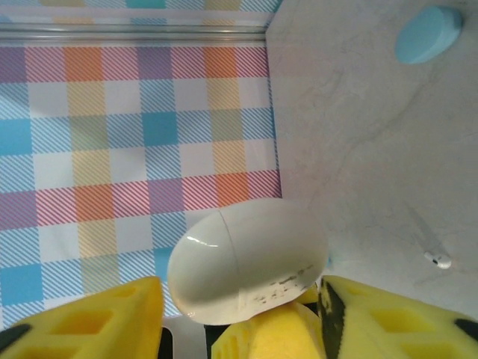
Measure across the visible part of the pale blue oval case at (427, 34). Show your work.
Actual size: about 4.3 cm
Endpoints: (413, 18), (443, 52)
Size in pixels = sqrt((443 - 413)^2 + (52 - 18)^2) = 45 px
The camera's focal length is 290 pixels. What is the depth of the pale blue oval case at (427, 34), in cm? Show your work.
Depth = focal length * actual size / size in pixels = 290 * 4.3 / 45 = 27.7 cm
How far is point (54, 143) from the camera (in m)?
0.713
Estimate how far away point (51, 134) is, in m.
0.713
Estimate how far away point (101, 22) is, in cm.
72.8
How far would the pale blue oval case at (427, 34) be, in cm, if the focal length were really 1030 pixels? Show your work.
Depth = focal length * actual size / size in pixels = 1030 * 4.3 / 45 = 98.4 cm
